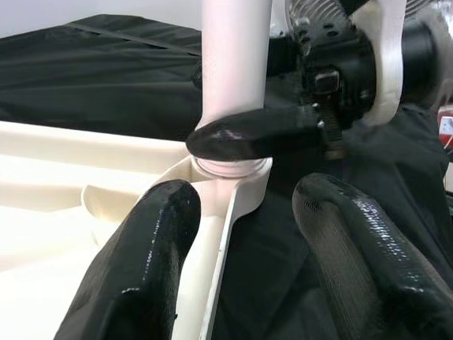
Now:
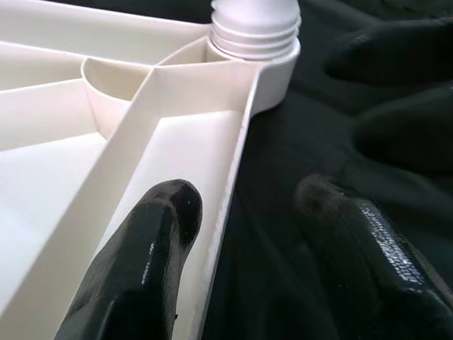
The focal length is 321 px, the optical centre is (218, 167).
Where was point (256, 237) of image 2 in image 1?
[244, 332]
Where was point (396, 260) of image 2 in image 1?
on the gripper
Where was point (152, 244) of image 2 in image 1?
on the gripper
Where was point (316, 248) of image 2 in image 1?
on the gripper
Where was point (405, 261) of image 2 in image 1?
on the gripper
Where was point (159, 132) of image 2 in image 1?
hidden
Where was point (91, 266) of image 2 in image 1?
on the gripper
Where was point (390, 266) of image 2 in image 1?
on the gripper
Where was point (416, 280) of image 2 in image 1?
on the gripper
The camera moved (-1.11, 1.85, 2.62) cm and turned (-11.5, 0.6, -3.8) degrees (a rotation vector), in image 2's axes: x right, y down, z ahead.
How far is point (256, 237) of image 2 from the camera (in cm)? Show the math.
Match in image 1: (244, 332)
Lens distortion: small
Corrected for the turn = (244, 332) rotated by (11.5, -0.6, 3.8) degrees = (231, 258)
Disparity in x = 231 - 256 = -25 px
Pixels from centre = 231 - 218 = 13 px
Depth = (focal length * move right - pixels from centre * move ahead) / disparity = (321 * (-1.11) - 13 * 2.62) / (-25) = (-356.31 - 34.06) / (-25) = -390.37 / (-25) = 15.6 cm
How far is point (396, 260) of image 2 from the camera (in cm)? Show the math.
Match in image 1: it moves with the camera, so can't triangulate
Depth ~ 5.9 cm
